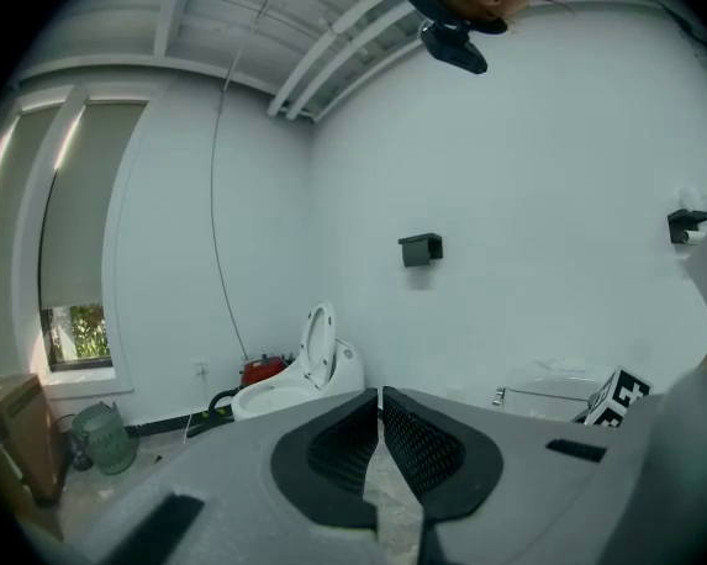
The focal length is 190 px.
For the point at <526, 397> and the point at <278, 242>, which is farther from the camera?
The point at <278, 242>
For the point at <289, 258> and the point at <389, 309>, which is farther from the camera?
The point at <289, 258>
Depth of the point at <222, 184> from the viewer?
1.18 m
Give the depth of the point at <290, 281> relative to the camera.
1.49 m
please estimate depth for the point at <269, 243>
1.40 m
